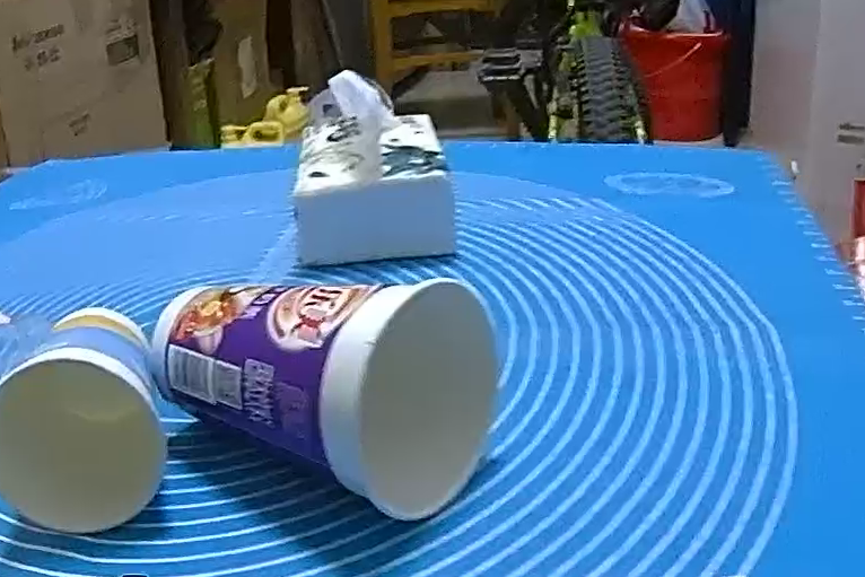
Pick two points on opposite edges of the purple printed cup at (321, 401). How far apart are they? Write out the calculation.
Actual span ≈ 12.0 cm
Endpoints: (182, 405), (494, 398)
Apparent span = √((494 − 182)² + (405 − 398)²) = 312 px
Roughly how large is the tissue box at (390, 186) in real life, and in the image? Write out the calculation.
Actual span ≈ 8.7 cm
Endpoints: (293, 194), (451, 182)
Apparent span = √((451 − 293)² + (194 − 182)²) = 158 px
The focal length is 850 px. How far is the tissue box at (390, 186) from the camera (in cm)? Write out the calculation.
Distance = focal length × actual span / apparent span = 850 × 8.7 / 158 = 46.8 cm
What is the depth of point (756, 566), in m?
0.263
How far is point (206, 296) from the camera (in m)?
0.325
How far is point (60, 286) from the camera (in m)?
0.483
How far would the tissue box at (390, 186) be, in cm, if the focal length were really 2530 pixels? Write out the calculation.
Distance = focal length × actual span / apparent span = 2530 × 8.7 / 158 = 139.3 cm
